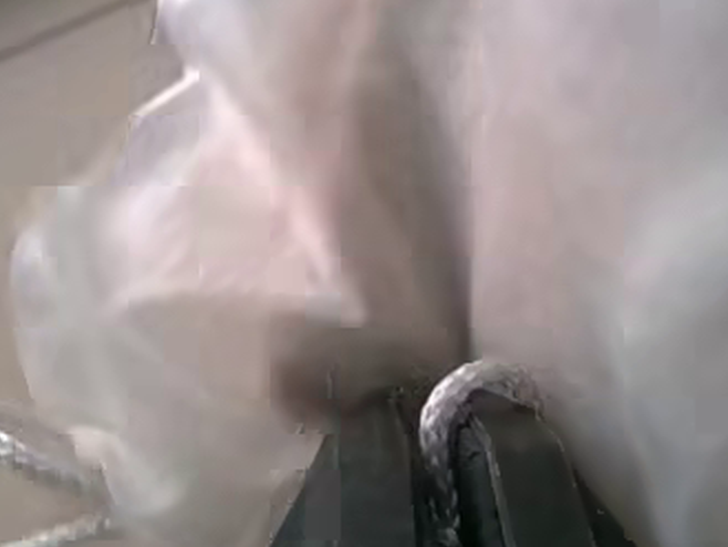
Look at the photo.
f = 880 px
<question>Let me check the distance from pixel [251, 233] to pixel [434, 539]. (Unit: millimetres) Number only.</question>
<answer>41</answer>
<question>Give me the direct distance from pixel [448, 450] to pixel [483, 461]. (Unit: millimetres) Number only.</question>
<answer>4</answer>
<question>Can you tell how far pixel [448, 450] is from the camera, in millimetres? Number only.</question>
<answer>77</answer>
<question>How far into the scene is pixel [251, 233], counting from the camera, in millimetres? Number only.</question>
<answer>96</answer>
